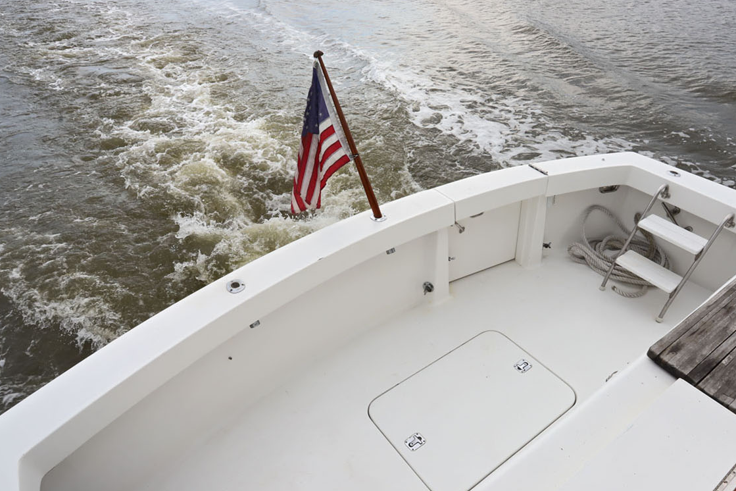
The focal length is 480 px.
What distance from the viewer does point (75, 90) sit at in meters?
7.72

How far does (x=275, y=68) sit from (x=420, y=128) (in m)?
3.18

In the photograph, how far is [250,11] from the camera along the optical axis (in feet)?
37.8

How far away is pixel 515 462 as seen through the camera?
120 centimetres

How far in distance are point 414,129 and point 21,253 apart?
4.69 metres

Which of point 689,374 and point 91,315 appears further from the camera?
point 91,315

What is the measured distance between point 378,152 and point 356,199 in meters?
1.48

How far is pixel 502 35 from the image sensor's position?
32.3 feet

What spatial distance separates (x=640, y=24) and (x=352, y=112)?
22.5 feet

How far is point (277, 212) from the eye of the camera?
487 centimetres

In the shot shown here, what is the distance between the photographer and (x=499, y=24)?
10.4m

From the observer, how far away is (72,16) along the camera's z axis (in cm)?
1144

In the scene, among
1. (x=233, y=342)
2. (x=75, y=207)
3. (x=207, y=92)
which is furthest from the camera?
(x=207, y=92)

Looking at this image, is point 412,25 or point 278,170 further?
point 412,25

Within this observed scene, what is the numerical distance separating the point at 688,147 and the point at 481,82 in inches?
131

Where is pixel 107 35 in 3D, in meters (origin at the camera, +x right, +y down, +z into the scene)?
(-5.10, -4.11, 10.08)

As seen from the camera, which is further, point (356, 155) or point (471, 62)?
point (471, 62)

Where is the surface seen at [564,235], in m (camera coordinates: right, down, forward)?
(1.11, -0.05, 2.63)

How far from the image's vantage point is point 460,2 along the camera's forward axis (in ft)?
38.8

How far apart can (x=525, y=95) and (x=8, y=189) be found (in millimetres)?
6979

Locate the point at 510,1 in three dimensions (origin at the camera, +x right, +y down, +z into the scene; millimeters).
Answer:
(3456, -5849, 11664)

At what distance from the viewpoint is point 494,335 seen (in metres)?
2.16

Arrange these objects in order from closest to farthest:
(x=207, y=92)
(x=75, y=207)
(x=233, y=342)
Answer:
(x=233, y=342), (x=75, y=207), (x=207, y=92)
